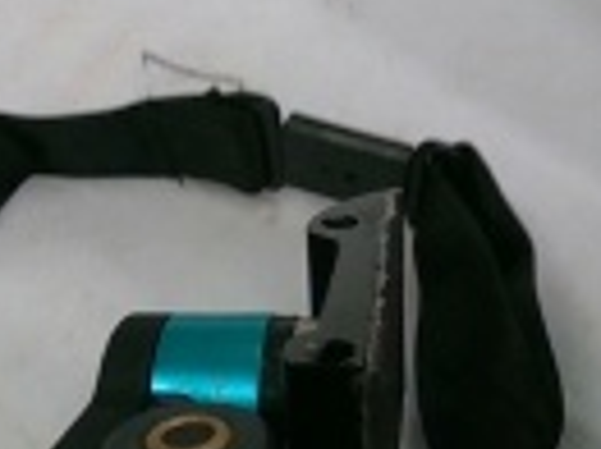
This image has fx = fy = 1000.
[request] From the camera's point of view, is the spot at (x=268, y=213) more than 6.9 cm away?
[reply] Yes.
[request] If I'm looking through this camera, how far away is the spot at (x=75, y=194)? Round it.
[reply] 14 cm.
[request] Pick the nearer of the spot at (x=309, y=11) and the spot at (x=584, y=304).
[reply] The spot at (x=584, y=304).
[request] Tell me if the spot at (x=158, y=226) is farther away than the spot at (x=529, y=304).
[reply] Yes.
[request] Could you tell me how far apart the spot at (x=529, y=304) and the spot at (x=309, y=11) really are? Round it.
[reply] 6 cm.
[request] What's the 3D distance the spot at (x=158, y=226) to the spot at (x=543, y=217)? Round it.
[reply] 5 cm.
